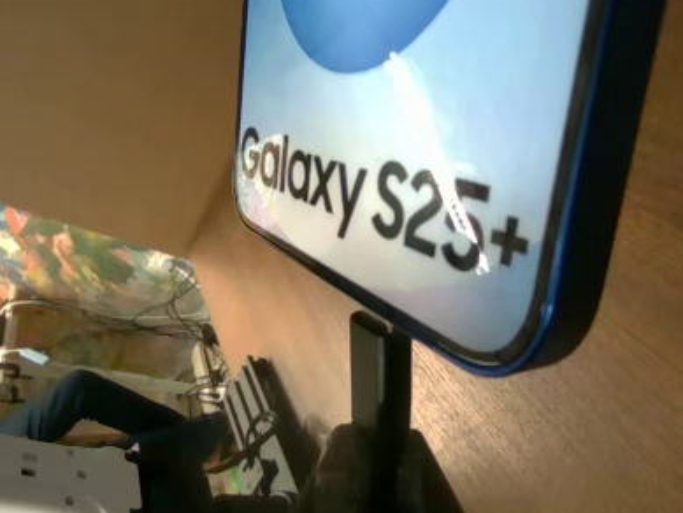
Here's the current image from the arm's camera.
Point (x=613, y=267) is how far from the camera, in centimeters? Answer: 32.1
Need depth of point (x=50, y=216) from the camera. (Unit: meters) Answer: 0.793
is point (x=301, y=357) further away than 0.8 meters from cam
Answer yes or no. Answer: no
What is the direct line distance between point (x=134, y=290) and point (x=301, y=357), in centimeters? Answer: 210.4
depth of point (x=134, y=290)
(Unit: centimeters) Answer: 248.8
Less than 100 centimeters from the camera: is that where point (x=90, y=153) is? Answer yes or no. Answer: yes
